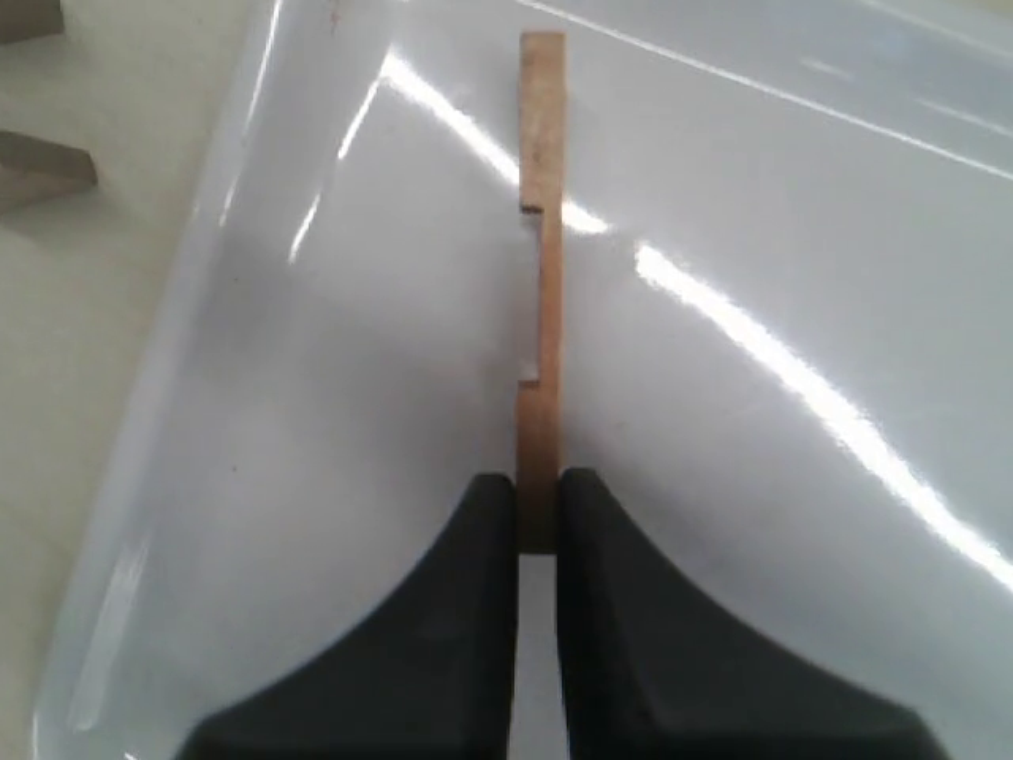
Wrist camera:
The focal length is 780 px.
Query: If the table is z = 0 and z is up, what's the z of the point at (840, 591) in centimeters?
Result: It's 0.0 cm up.
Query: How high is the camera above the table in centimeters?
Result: It's 14.1 cm up.
